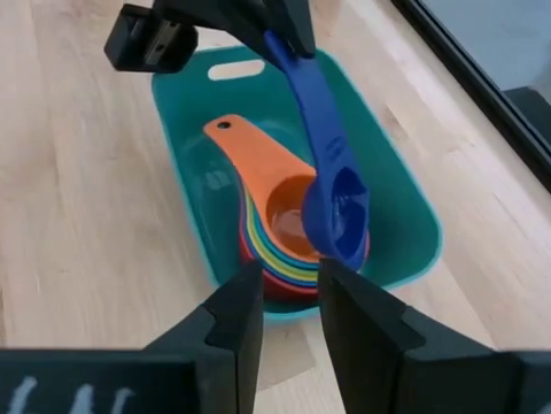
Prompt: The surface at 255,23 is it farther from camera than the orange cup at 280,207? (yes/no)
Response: no

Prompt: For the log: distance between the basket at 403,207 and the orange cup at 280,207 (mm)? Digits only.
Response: 87

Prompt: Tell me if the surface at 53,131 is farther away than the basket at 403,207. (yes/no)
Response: yes

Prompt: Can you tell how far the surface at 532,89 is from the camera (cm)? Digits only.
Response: 196

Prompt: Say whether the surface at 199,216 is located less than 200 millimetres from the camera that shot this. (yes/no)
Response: no

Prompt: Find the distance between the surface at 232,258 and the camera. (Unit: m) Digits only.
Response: 0.27

